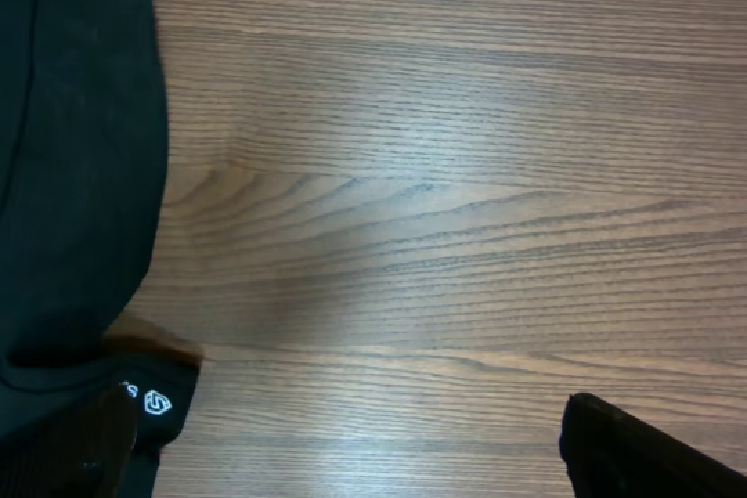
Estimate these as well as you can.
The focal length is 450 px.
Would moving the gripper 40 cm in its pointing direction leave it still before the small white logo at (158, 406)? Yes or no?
no

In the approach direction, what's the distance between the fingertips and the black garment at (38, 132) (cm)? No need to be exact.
21 cm

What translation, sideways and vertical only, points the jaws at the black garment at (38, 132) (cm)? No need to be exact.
20 cm to the left and 2 cm up

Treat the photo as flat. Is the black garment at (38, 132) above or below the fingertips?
above

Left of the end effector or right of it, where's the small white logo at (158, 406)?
left

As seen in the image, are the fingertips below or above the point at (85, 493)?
above

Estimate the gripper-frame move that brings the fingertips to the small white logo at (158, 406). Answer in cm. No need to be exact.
13 cm to the left, 16 cm down and 16 cm forward

